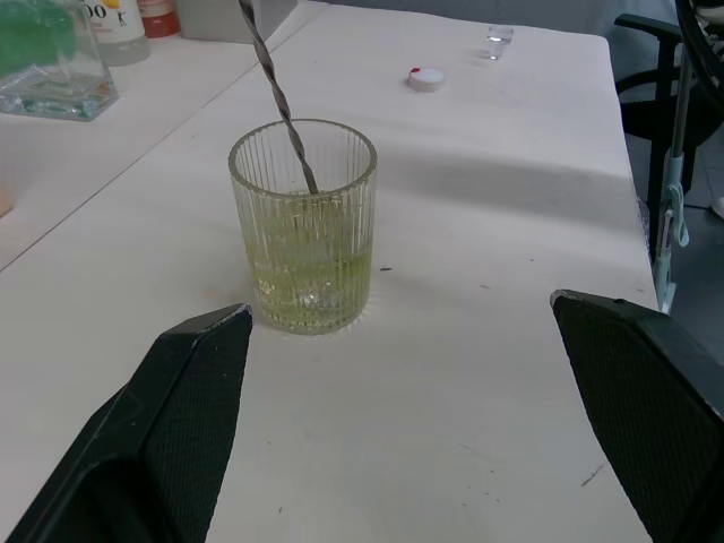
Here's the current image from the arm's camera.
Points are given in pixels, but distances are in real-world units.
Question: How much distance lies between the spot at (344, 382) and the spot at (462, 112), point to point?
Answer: 31.2 centimetres

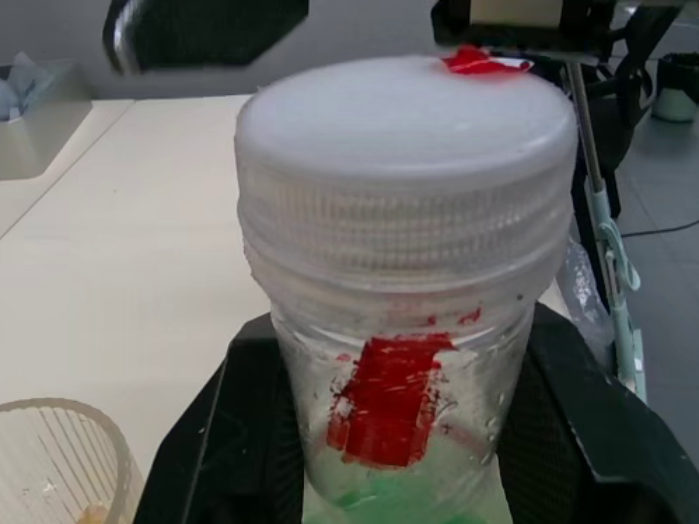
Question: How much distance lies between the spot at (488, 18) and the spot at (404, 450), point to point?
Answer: 8.8 centimetres

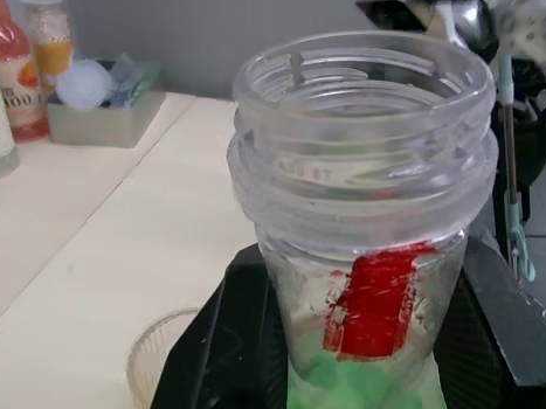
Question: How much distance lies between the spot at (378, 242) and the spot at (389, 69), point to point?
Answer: 3.2 centimetres

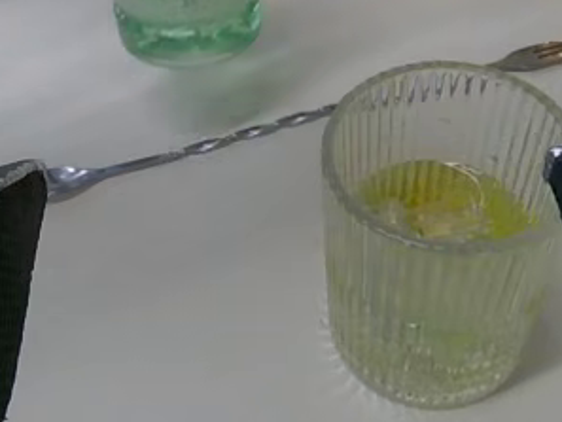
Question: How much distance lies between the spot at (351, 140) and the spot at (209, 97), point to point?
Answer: 14.5 centimetres

